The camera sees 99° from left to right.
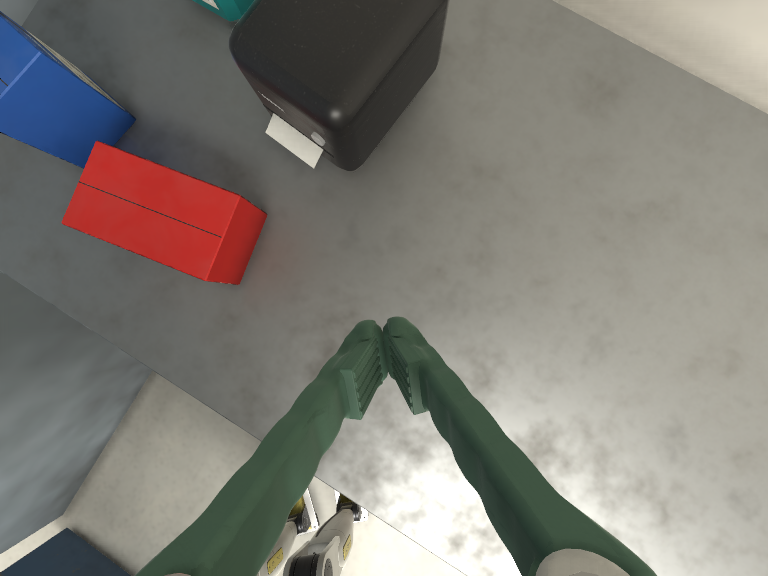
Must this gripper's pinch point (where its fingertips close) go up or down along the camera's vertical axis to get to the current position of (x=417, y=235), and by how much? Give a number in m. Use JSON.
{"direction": "up", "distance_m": 0.091}

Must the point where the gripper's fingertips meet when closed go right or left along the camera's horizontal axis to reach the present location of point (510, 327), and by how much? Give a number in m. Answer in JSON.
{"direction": "right", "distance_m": 0.142}

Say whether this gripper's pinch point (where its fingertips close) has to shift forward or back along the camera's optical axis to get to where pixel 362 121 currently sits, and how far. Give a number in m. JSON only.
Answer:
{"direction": "forward", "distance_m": 0.118}

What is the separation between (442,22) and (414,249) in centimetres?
21.4

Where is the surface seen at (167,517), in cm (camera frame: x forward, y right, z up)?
(123.5, -80.7, -85.6)

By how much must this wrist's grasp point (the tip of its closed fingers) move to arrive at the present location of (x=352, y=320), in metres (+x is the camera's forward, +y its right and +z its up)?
(0.208, -0.037, -0.007)

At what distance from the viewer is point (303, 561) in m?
0.709

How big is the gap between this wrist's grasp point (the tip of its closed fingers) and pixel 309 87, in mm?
218

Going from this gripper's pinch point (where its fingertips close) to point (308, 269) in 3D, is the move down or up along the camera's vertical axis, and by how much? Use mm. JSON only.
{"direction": "up", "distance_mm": 52}

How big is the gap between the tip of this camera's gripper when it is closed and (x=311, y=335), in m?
0.227

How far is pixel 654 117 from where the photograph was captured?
380 millimetres

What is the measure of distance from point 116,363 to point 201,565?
129.2cm

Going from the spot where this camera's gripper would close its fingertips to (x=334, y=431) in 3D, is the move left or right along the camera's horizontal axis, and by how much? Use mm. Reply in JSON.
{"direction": "left", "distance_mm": 20}

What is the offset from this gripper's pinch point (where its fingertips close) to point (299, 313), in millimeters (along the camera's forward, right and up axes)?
(211, -99, 0)

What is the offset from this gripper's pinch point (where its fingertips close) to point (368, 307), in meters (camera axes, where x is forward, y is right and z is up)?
(0.208, -0.019, 0.008)

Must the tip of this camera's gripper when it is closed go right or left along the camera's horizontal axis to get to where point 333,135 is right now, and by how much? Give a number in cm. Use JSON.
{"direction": "left", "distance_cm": 4.4}

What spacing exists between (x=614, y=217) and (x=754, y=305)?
0.583ft

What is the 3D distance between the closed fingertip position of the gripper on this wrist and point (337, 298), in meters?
0.218

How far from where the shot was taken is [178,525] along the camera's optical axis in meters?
1.232

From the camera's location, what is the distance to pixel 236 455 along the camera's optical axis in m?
1.236
